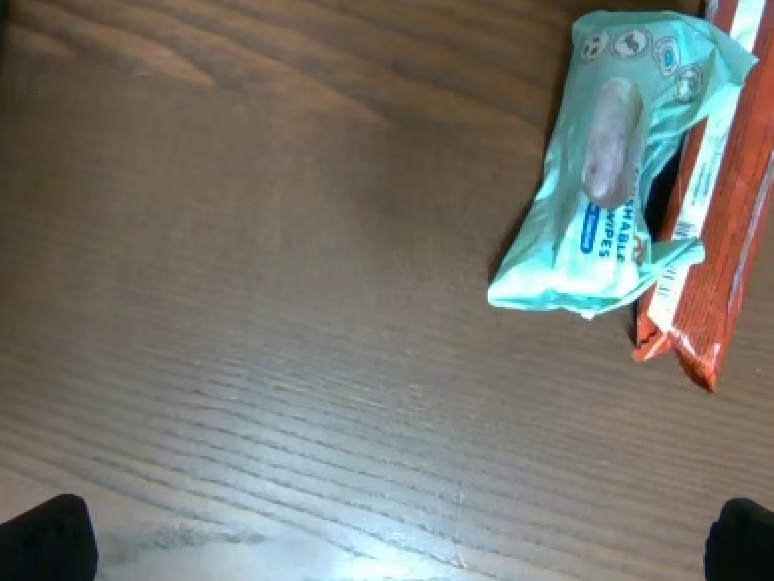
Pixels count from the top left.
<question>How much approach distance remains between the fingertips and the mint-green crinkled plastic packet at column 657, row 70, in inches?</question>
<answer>6.4in</answer>
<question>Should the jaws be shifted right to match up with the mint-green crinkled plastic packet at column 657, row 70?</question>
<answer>Yes</answer>
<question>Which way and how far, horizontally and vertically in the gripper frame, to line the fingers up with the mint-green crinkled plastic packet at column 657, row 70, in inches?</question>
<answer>3.6in to the right, 1.9in up</answer>
